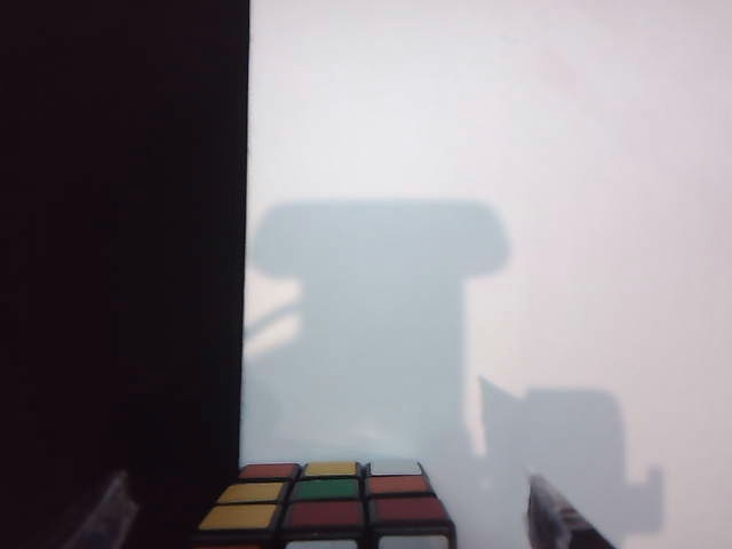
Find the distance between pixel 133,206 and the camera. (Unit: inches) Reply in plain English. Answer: Pixel 133,206 sits about 6.8in away.
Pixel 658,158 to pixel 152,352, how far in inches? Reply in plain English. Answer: Around 7.3in, point to point.
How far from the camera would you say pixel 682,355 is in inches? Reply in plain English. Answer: Looks like 7.0in.
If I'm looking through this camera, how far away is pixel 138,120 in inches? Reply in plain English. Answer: It's about 7.0in away.
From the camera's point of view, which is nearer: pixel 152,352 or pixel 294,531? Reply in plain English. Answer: Pixel 294,531, by the look of it.
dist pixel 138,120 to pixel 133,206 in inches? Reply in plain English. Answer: My estimate is 1.2in.
